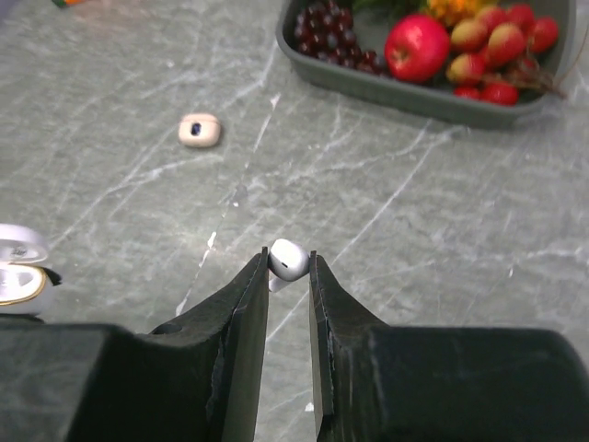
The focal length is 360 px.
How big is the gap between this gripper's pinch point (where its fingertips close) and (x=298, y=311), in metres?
0.268

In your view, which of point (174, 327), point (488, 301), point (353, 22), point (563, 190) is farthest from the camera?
point (353, 22)

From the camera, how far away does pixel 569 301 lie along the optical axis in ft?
1.266

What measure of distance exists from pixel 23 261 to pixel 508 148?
500 mm

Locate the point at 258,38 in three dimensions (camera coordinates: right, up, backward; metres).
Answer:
(-0.065, 0.274, -0.546)

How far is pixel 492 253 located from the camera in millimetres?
410

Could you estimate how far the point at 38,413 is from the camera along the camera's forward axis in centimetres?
2.9

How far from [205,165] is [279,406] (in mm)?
302

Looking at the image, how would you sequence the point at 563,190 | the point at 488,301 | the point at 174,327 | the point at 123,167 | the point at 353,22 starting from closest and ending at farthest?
the point at 174,327, the point at 488,301, the point at 563,190, the point at 123,167, the point at 353,22

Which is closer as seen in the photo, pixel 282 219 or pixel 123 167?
pixel 282 219

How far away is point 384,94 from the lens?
454 millimetres

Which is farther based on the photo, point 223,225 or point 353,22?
point 353,22

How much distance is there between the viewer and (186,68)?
535 mm

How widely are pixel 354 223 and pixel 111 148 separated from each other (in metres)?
0.346

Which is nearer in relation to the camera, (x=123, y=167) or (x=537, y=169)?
(x=537, y=169)

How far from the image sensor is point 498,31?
41.4 centimetres

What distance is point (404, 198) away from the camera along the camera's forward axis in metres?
0.440

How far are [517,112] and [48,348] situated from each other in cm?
47.4

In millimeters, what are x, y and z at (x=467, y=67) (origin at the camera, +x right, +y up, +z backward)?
(197, 180, -426)

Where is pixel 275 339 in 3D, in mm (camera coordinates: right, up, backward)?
(-28, -131, -394)

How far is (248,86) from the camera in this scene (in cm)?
51.6

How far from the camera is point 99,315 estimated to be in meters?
0.417

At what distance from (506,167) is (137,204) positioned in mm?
467

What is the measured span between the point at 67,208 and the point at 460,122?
1.713 feet

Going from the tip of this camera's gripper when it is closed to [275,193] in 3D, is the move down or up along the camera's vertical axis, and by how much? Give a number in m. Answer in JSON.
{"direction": "up", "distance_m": 0.050}

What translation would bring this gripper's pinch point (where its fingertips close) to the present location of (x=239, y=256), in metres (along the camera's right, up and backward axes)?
(-0.067, -0.026, -0.280)

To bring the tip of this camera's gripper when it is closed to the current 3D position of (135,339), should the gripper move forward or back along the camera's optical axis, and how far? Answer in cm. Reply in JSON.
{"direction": "back", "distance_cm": 11.5}
